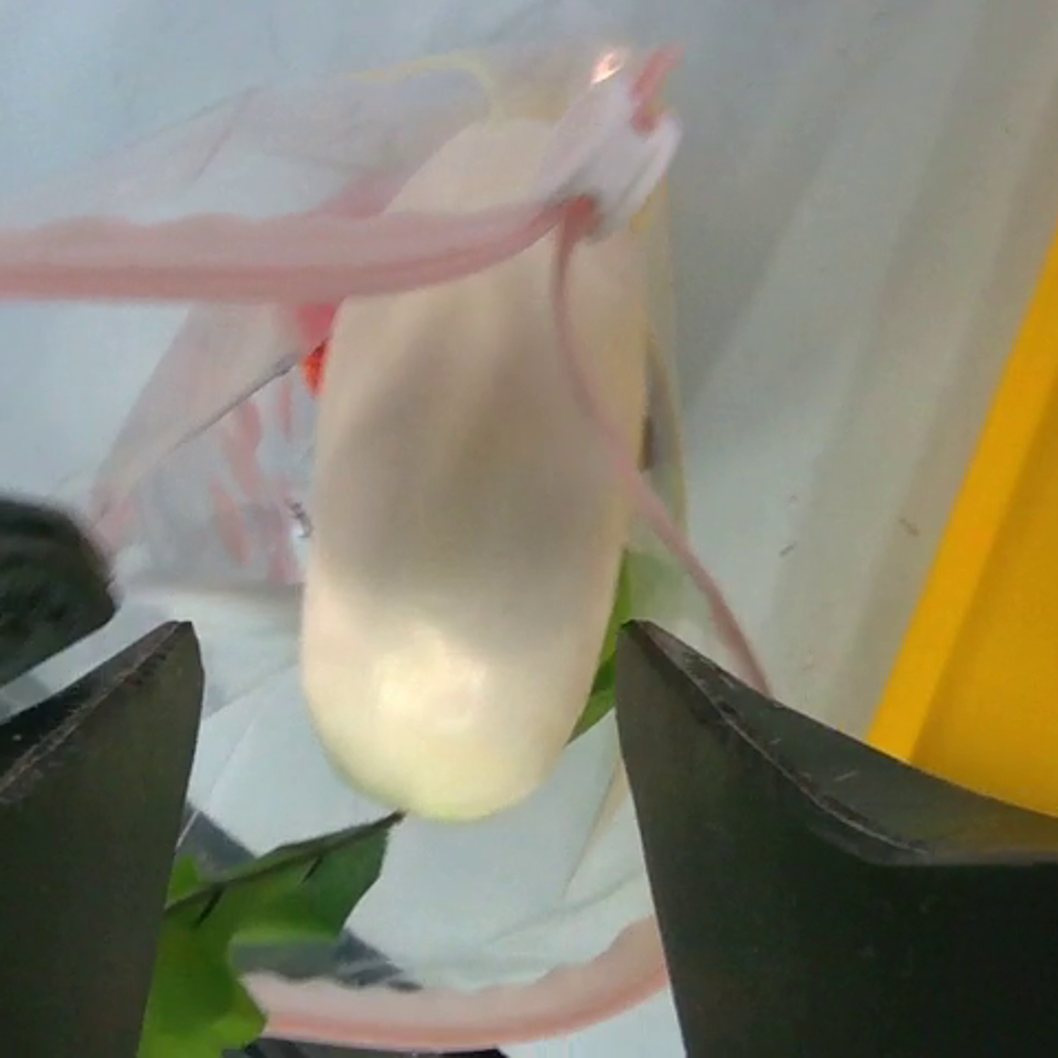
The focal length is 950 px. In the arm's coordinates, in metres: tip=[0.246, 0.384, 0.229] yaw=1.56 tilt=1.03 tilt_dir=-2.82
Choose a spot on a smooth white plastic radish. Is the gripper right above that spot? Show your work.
Smooth white plastic radish: at (470, 512)
Where the gripper would land: (463, 637)
Gap right in the image ≈ 0.003 m
Gap up in the image ≈ 0.022 m
Image right, in the arm's axes = (cos(yaw), sin(yaw)) = (cos(1.56), sin(1.56)) = (0.011, 1.000)
Image up, in the arm's axes = (-sin(yaw), cos(yaw)) = (-1.000, 0.011)
Move = gap right * image right + gap up * image up = 0.003 * (0.011, 1.000) + 0.022 * (-1.000, 0.011) = (-0.022, 0.003) m
New position = tip + move = (0.246, 0.384) + (-0.022, 0.003) = (0.224, 0.387) m
Length of the move = sqrt((-0.022)^2 + 0.003^2) = 0.022 m
Lined up (within 0.02 m)? 0.022 >= 0.02, so no
